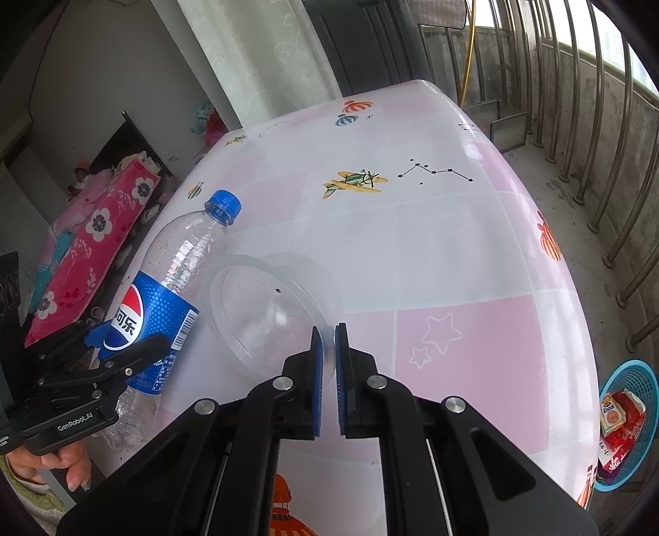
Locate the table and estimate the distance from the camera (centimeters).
column 453, row 256, 16.4cm
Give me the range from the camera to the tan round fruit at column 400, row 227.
Tan round fruit not visible.
